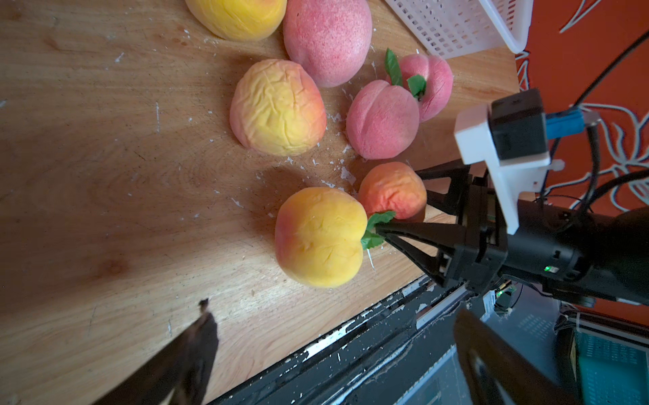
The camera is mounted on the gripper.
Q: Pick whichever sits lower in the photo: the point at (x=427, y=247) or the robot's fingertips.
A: In the photo, the robot's fingertips appear lower than the point at (x=427, y=247).
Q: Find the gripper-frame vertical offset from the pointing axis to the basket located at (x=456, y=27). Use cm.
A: The TCP, moving up or down in the gripper's own frame to center on the basket located at (x=456, y=27), needs to go 13.7 centimetres up.
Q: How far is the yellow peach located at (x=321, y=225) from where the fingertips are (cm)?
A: About 7.2 centimetres from the yellow peach located at (x=321, y=225).
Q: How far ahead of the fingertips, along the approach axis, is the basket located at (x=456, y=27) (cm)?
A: Close to 28.6 centimetres.
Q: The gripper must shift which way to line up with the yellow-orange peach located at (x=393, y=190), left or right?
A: Right for the yellow-orange peach located at (x=393, y=190).
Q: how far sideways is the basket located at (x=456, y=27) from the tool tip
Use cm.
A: 16.3 centimetres right.
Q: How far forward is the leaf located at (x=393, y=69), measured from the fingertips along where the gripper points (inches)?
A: It's 7.7 inches.
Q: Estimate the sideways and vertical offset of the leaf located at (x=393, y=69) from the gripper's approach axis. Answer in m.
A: To center the leaf located at (x=393, y=69) on the tool axis, the gripper moves 0.066 metres right and 0.091 metres up.
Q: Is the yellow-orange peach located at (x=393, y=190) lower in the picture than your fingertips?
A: No.
